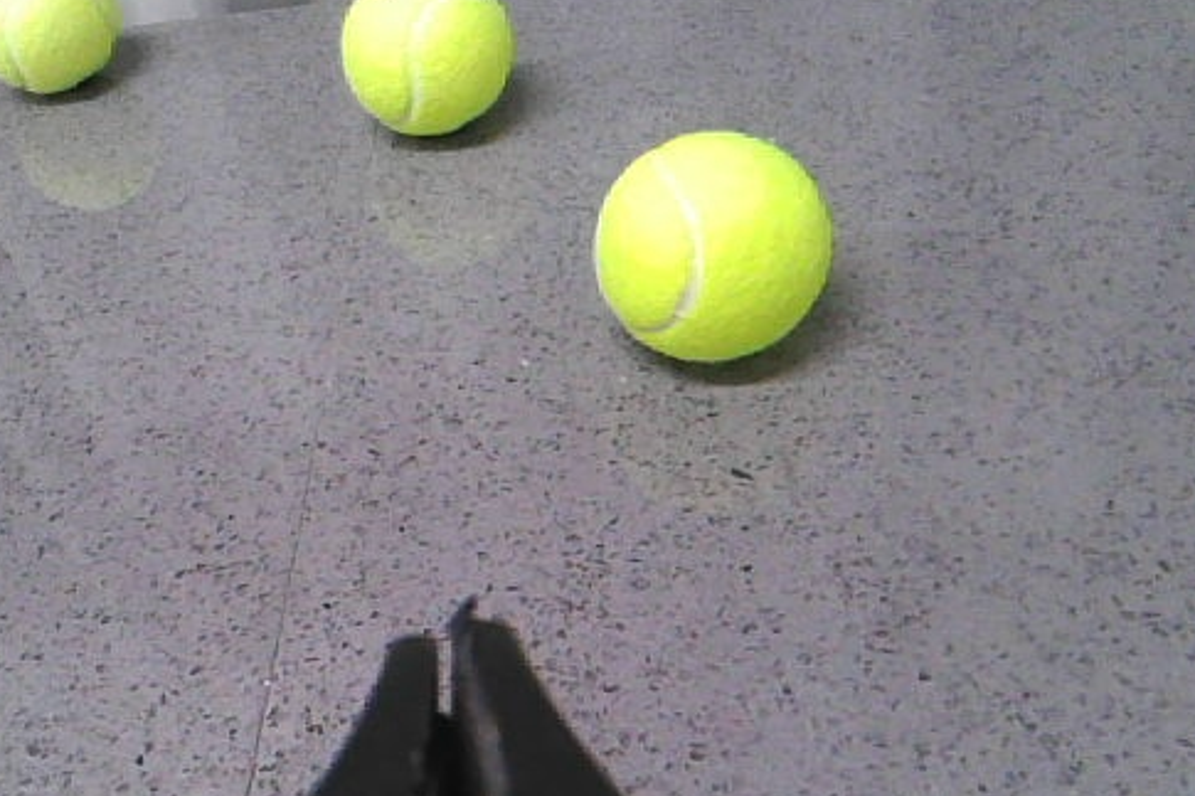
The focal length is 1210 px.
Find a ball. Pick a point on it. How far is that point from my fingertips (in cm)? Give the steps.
Where the fingertips would meet: at (462, 721), depth ≈ 11.7 cm
Ball: at (715, 225), depth ≈ 33.0 cm
Ahead = object depth - fingertip depth = 33.0 - 11.7 = 21.3 cm
Right of the fingertips ≈ 7.4 cm
Down from the fingertips ≈ -7.6 cm
Total distance = √(ahead² + right² + down²) = √(21.3² + 7.4² + (-7.6)²) = 23.8 cm
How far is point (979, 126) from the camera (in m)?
0.446
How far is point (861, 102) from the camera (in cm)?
47.1
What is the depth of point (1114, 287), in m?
0.368
